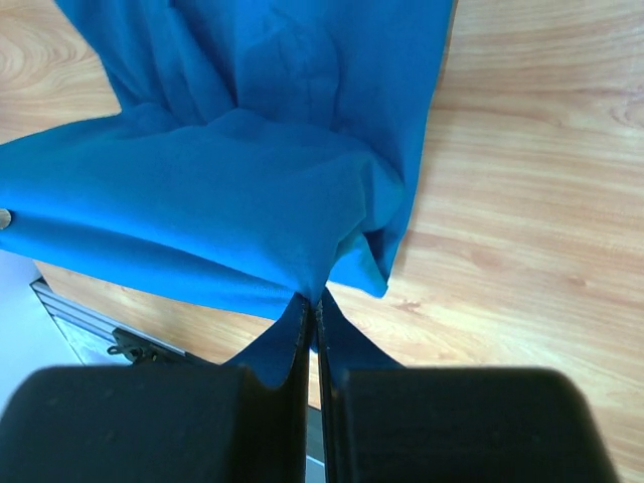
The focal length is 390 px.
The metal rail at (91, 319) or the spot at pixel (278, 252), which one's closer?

the spot at pixel (278, 252)

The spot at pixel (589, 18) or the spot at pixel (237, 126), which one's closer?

the spot at pixel (589, 18)

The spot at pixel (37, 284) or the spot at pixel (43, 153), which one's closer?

the spot at pixel (43, 153)

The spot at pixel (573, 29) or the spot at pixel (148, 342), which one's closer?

the spot at pixel (573, 29)

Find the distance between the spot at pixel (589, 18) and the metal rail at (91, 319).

~712mm

